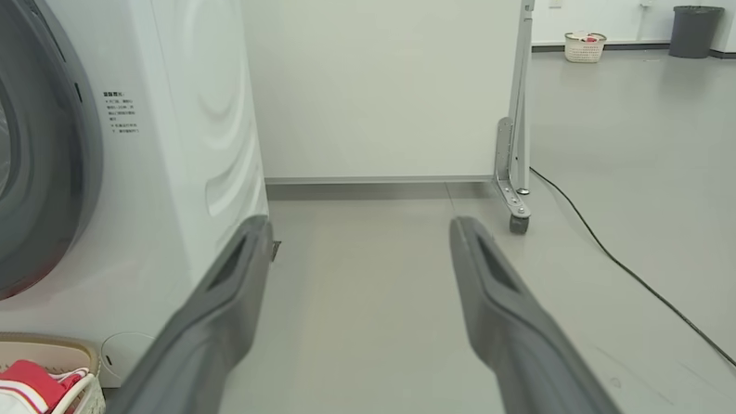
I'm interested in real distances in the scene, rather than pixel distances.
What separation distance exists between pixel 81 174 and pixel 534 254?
30.75 inches

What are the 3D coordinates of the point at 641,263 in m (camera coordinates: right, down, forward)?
(0.497, 0.103, 0.845)

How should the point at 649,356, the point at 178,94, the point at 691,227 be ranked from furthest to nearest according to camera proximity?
1. the point at 691,227
2. the point at 649,356
3. the point at 178,94

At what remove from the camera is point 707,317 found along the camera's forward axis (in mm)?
708

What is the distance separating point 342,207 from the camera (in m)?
1.176

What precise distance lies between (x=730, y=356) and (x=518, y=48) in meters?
0.693

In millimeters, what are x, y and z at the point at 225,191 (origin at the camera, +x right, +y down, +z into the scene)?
(-220, -24, 694)

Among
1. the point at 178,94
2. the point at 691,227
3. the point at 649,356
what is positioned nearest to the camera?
the point at 178,94

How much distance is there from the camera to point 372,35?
0.983 m

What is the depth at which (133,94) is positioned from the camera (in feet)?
1.475

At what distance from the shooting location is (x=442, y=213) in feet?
3.617

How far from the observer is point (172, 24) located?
512mm

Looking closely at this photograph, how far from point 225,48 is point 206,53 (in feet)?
0.354

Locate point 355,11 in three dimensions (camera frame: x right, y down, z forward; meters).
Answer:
(-0.029, -0.407, 0.963)

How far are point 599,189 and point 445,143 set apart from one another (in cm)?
41.0

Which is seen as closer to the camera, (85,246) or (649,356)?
(85,246)

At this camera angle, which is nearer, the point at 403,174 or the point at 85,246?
the point at 85,246

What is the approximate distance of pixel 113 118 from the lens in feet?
1.501

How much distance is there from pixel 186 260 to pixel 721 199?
1151 millimetres

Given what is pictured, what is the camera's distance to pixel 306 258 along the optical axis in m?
0.973

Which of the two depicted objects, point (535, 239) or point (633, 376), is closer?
point (633, 376)

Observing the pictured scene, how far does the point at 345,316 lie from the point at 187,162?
15.63 inches

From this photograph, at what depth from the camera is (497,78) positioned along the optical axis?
101.8cm
